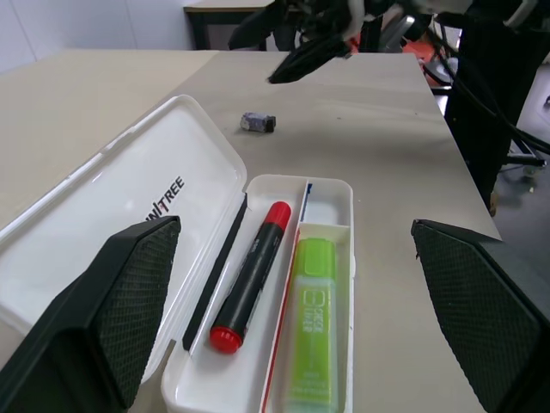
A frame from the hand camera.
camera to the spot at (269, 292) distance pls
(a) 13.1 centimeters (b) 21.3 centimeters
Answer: b
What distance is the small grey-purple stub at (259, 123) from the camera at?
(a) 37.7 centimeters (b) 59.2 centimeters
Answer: a
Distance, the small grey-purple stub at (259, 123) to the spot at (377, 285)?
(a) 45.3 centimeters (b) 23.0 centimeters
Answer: b
